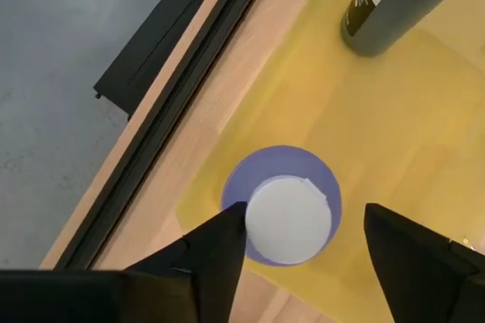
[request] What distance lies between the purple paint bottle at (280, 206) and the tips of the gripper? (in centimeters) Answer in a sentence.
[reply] The Euclidean distance from the gripper fingertips to the purple paint bottle at (280, 206) is 2.2 cm.
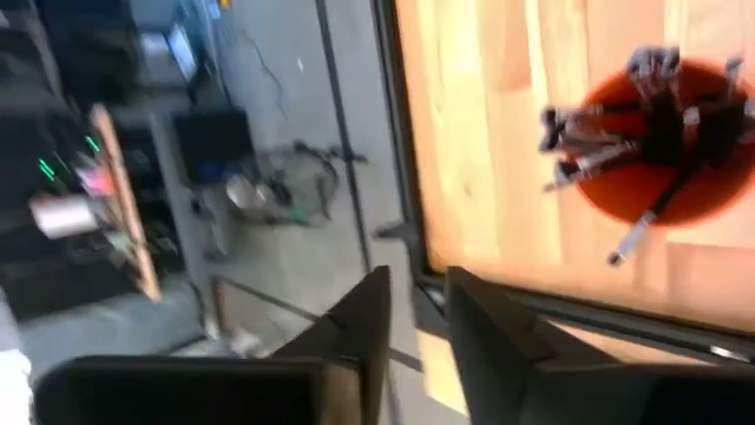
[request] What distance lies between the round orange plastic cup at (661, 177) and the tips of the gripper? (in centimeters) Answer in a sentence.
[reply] The Euclidean distance from the gripper fingertips to the round orange plastic cup at (661, 177) is 17.3 cm.
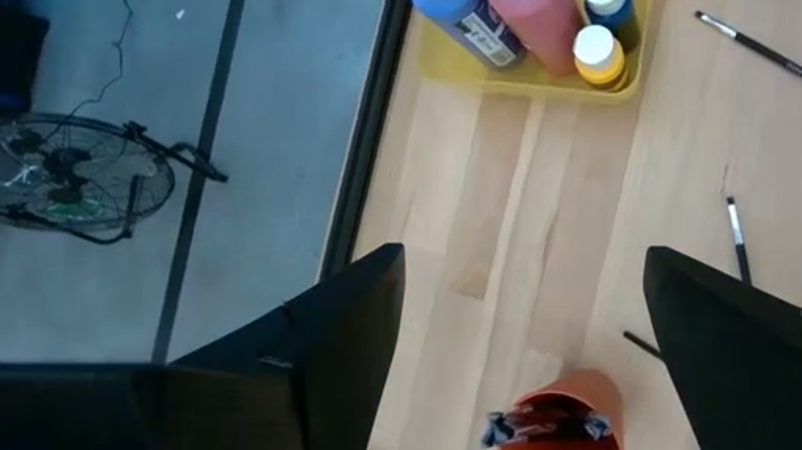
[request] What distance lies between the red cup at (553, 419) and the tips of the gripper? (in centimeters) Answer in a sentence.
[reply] The Euclidean distance from the gripper fingertips to the red cup at (553, 419) is 27.4 cm.
